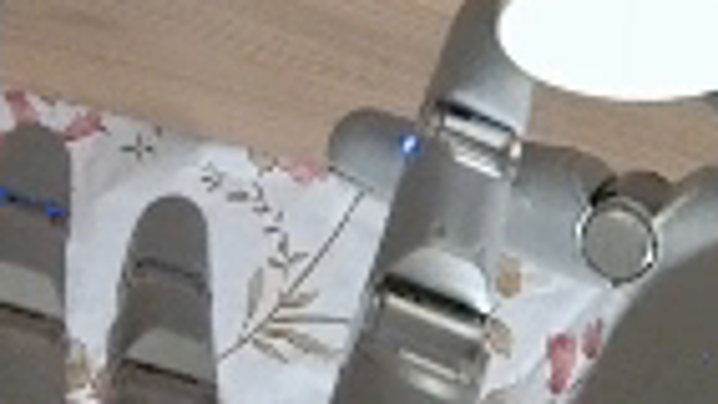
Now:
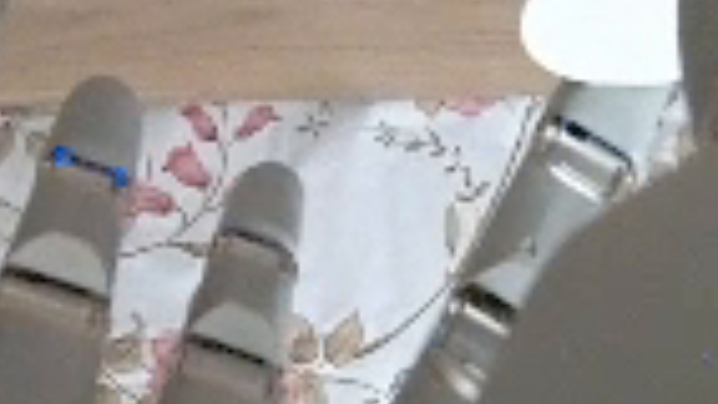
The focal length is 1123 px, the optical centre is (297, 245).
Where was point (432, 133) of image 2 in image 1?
[259, 190]
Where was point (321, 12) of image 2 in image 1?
[162, 38]
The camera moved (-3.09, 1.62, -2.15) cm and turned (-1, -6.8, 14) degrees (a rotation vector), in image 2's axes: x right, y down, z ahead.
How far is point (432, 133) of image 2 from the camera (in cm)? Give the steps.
In image 1: (259, 190)
Lens distortion: small, but non-square pixels can throw off triangulation
Depth ≈ 60.4 cm
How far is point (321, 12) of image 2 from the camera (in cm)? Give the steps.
In image 1: (162, 38)
Lens distortion: small, but non-square pixels can throw off triangulation
Depth ≈ 51.0 cm
